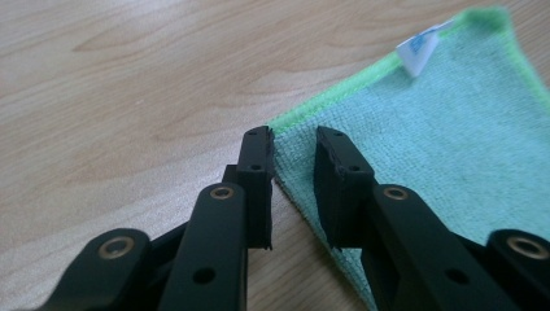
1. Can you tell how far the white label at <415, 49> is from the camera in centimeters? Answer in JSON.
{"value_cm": 10.9}
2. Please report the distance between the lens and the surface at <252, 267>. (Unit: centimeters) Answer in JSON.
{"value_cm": 9.9}
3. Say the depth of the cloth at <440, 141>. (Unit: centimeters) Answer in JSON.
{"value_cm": 11.1}
